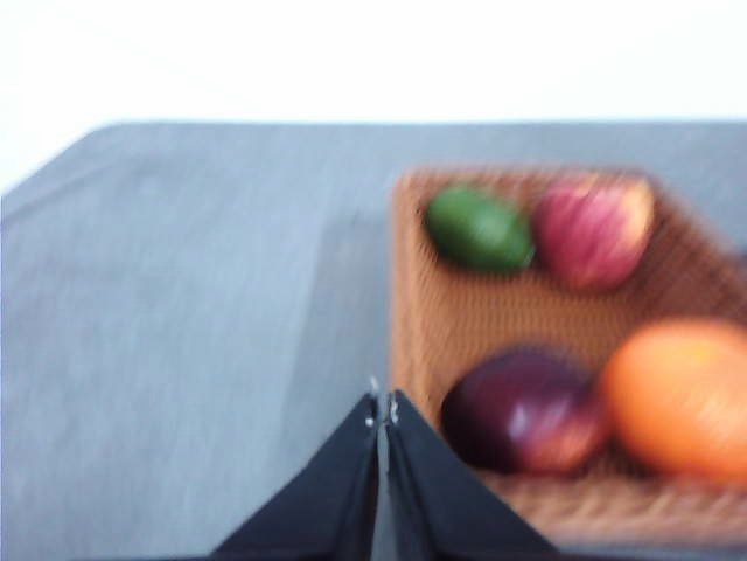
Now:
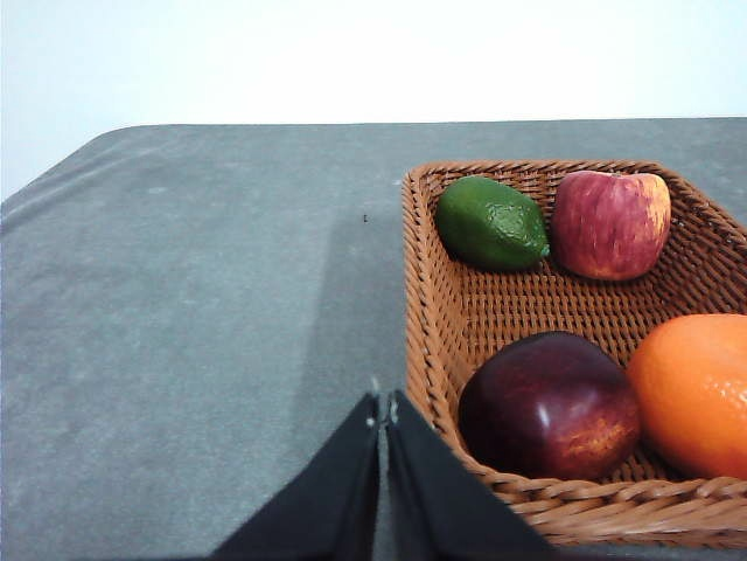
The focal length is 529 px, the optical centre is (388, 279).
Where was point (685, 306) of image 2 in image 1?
[660, 314]
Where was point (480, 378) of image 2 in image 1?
[462, 383]
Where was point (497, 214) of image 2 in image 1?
[482, 224]
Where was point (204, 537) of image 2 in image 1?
[200, 531]
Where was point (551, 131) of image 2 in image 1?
[539, 133]
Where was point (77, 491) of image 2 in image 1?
[77, 487]
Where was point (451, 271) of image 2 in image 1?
[437, 277]
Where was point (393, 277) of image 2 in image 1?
[382, 280]
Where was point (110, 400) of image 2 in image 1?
[107, 399]
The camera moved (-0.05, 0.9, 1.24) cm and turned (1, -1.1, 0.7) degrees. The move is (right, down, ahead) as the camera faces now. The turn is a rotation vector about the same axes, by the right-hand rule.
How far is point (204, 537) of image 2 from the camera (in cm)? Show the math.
In image 1: (200, 531)
Lens distortion: small
With the camera's turn undone = (200, 531) rotated by (-1, 1.1, -0.7) degrees = (213, 543)
Parallax in x = 213 − 204 = 9 px, too small to triangulate
Depth by eye ≈ 22.1 cm
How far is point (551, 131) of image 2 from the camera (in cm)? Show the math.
In image 1: (539, 133)
Lens distortion: small
With the camera's turn undone = (539, 133) rotated by (-1, 1.1, -0.7) degrees = (548, 140)
Parallax in y = 140 − 131 = 9 px, too small to triangulate
Depth by eye ≈ 66.6 cm
